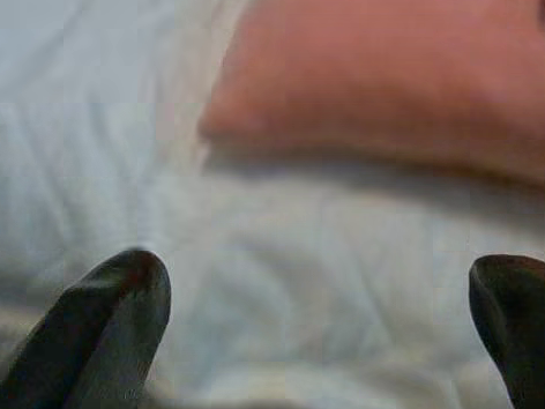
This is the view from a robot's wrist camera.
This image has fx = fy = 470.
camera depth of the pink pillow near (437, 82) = 21.1 centimeters
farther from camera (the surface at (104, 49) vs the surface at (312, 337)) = the surface at (104, 49)
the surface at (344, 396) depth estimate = 25.1 centimeters
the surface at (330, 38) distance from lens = 22.5 centimeters
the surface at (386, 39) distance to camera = 21.7 centimeters
